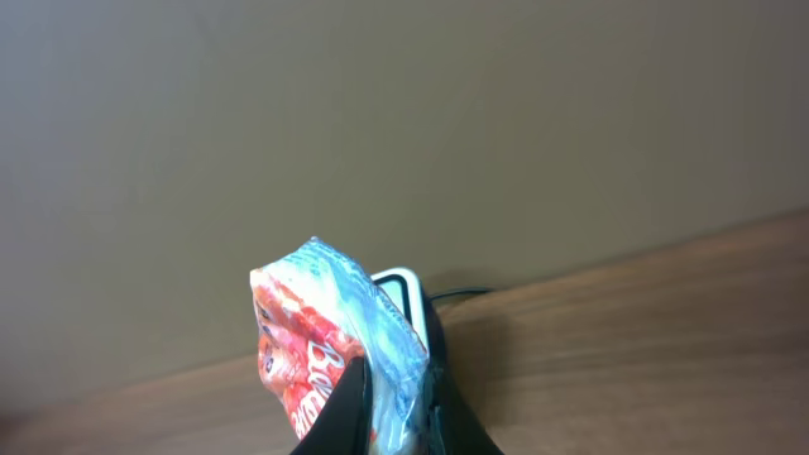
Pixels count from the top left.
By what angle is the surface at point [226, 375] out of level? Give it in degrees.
Roughly 0°
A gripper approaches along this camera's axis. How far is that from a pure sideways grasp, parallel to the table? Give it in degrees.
Roughly 28°
